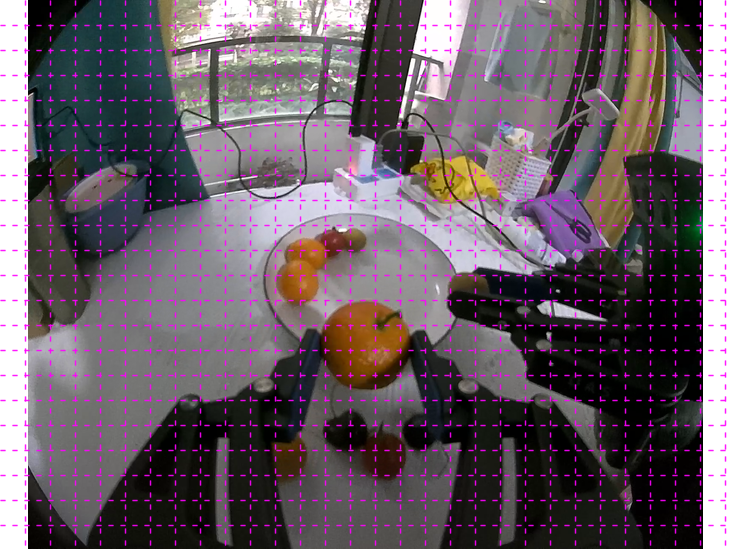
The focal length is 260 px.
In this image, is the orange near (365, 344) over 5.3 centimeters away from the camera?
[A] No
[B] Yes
[B]
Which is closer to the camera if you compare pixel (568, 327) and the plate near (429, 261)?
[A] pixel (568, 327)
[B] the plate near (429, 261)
[A]
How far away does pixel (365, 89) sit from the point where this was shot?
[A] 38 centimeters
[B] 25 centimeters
[A]
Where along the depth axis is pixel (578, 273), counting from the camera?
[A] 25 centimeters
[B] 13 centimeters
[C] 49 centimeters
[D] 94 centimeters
[B]
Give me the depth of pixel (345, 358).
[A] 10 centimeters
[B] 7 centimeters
[A]
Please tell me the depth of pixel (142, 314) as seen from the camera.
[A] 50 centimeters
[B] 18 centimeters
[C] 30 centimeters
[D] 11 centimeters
[B]
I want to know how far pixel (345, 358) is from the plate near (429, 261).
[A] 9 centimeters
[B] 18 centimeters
[B]
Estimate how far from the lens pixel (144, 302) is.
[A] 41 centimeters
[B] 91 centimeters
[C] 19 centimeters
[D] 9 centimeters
[C]
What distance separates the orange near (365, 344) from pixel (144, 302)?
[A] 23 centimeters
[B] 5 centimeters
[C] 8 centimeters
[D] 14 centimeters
[A]
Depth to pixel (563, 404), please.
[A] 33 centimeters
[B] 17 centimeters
[B]
